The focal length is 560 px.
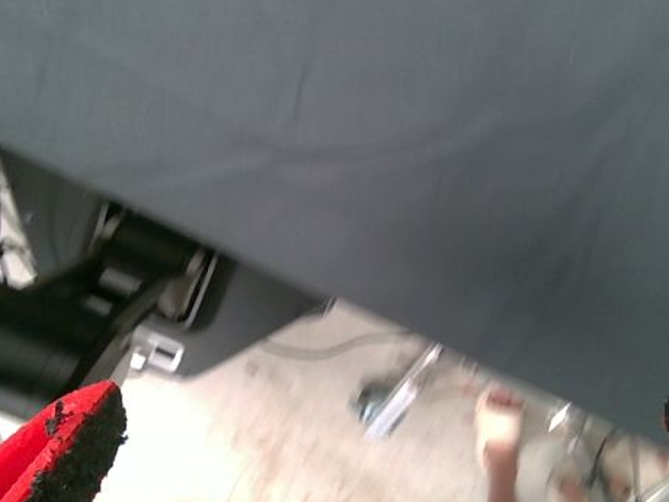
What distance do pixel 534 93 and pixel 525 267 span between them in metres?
0.09

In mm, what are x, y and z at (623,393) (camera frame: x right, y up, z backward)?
(166, -82, -313)

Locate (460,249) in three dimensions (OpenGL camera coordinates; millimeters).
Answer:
(65, 1, -287)

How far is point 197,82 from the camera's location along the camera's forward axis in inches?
10.38

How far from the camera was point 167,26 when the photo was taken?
255mm

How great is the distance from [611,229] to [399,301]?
0.373 ft

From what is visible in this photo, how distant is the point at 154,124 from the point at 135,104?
1.3 cm

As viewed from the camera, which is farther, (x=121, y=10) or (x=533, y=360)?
(x=533, y=360)

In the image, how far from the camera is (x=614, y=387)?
31.2 centimetres

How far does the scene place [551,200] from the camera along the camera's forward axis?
0.27 meters

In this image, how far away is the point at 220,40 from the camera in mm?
252

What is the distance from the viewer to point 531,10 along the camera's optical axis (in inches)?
9.07

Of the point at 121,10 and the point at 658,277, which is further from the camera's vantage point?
the point at 658,277

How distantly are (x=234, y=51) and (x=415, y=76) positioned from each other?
8.2 centimetres

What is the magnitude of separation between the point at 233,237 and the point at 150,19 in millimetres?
110

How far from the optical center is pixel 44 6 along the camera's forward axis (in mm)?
255

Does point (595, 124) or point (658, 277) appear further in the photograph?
point (658, 277)

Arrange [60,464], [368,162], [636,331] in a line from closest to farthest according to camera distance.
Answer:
[60,464] → [368,162] → [636,331]

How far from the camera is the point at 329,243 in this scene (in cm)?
29.1

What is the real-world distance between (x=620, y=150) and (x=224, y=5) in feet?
0.63

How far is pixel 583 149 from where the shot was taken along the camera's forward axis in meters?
0.26

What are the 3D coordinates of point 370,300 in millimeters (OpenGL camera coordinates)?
(20, -27, -304)

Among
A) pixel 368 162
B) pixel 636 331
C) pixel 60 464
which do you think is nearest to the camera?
pixel 60 464
